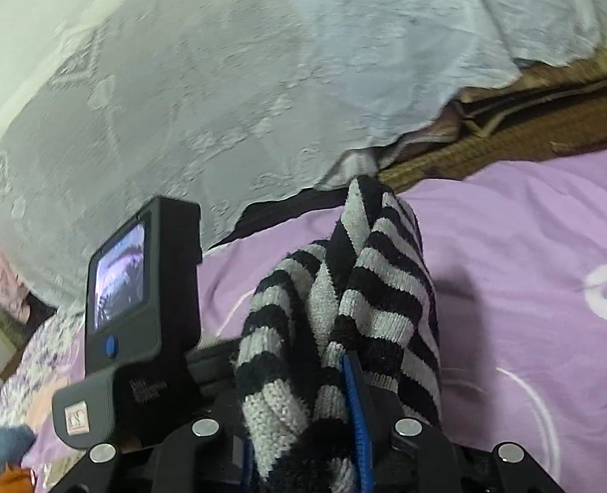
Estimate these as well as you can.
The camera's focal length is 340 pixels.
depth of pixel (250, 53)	53 cm
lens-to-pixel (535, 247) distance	24 cm
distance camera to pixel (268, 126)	59 cm
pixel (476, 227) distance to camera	30 cm
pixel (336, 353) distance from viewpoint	11 cm
